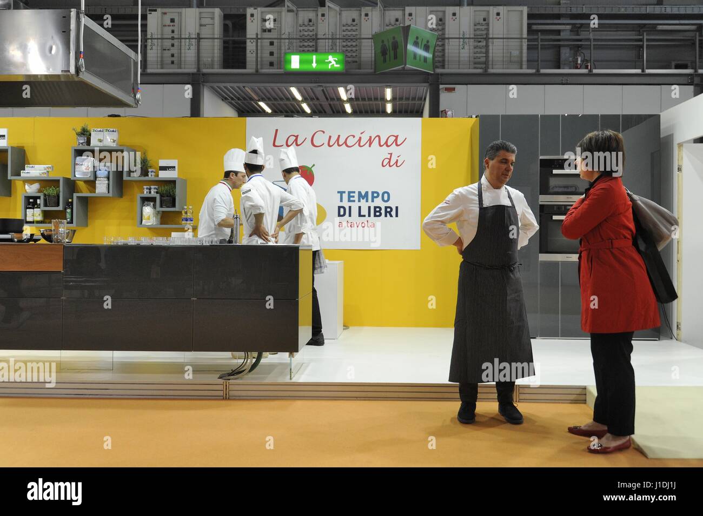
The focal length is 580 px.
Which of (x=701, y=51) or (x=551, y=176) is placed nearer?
(x=551, y=176)

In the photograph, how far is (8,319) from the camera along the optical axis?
12.2 ft

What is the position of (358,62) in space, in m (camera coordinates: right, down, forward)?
(0.12, -3.35, 9.93)

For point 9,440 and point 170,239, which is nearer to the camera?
point 9,440

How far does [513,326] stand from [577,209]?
0.70 metres

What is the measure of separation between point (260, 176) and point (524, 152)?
2669 millimetres

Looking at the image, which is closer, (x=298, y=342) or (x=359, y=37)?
(x=298, y=342)

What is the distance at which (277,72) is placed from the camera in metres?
9.54

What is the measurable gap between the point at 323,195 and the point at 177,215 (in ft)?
5.23

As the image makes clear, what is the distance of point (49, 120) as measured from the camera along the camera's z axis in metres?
6.25

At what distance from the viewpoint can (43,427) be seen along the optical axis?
9.87 ft

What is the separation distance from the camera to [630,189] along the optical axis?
5.55 metres

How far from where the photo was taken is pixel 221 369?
13.0 feet

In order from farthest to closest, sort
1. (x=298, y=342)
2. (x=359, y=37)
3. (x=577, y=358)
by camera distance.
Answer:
(x=359, y=37) > (x=577, y=358) > (x=298, y=342)

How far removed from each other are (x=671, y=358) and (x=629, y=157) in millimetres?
2019

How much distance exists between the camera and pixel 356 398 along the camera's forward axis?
3559 millimetres

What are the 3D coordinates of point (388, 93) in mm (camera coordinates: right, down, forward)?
(657, -2927, 10258)

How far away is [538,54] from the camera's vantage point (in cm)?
925

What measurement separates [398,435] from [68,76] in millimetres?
3184

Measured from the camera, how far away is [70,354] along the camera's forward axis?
14.3 feet

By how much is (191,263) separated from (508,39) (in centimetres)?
824

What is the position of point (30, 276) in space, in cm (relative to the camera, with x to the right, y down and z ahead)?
(-208, 12, 374)
